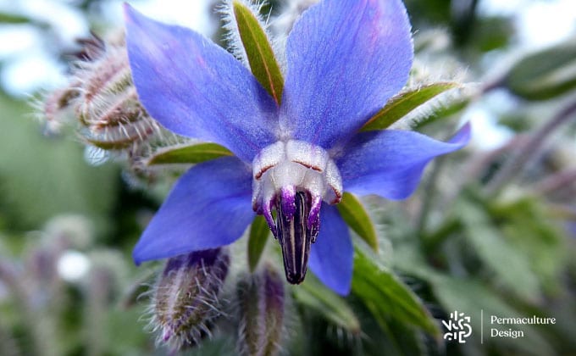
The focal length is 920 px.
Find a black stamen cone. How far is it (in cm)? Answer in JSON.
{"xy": [295, 238], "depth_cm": 6.0}
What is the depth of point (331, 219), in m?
0.068
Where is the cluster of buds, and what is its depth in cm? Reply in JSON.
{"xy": [102, 98], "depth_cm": 6.6}
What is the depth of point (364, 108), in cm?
6.2
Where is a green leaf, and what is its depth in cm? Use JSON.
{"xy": [406, 104], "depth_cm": 6.4}
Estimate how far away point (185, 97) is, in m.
0.060
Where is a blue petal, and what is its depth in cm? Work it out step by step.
Location: (198, 86)
Opposite edges: (127, 30), (271, 142)
Apparent size = √((271 − 127)² + (142 − 30)²) = 182 px
Actual size ≈ 1.2 cm
Depth = focal length × actual size ÷ apparent size = 920 × 1.2 ÷ 182 = 6.1 cm
